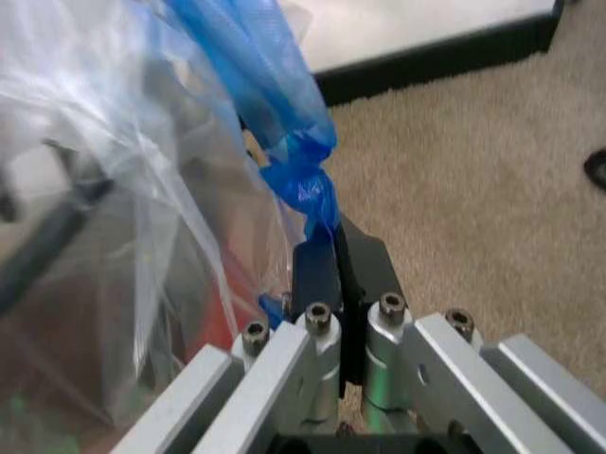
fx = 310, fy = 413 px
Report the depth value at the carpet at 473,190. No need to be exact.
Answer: Estimated at 38 cm.
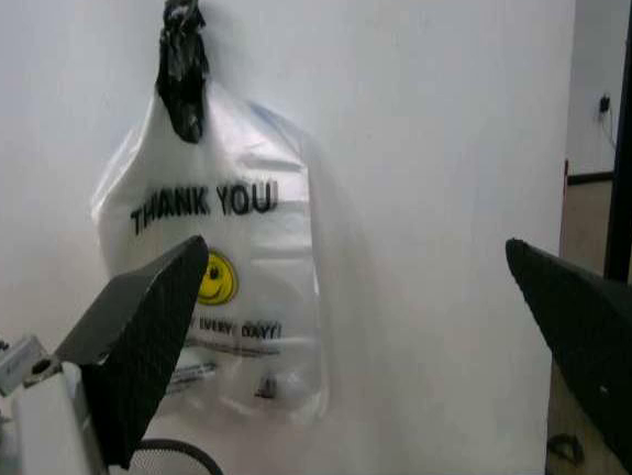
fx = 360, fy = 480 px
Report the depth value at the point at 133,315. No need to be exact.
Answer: Estimated at 8 cm.
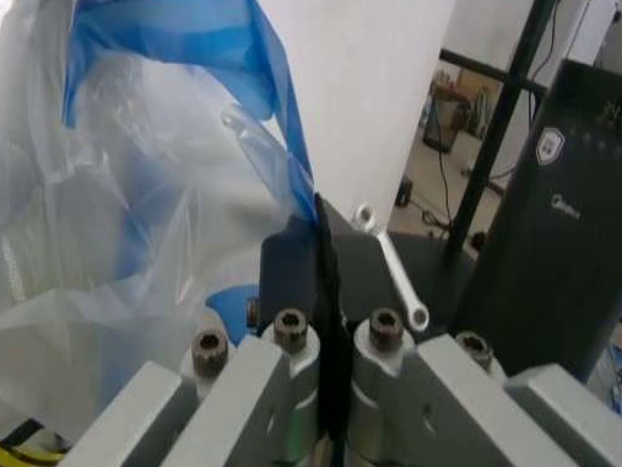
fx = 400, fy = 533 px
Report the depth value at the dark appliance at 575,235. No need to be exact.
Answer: Estimated at 62 cm.
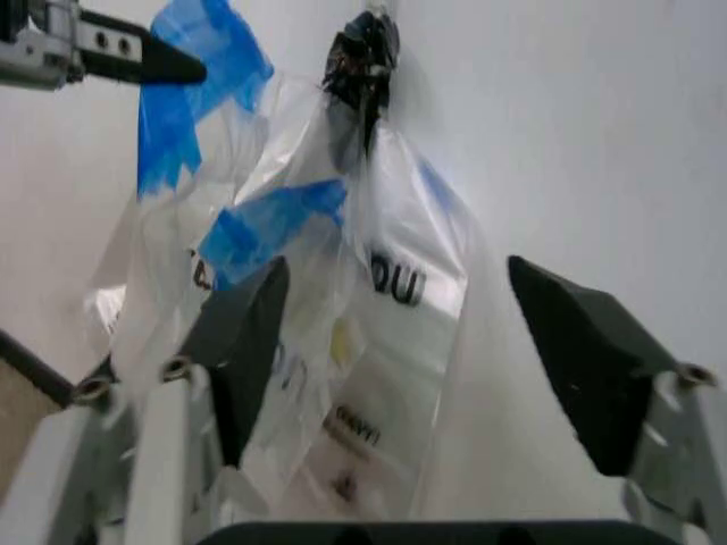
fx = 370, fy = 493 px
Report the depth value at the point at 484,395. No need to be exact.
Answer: Estimated at 43 cm.
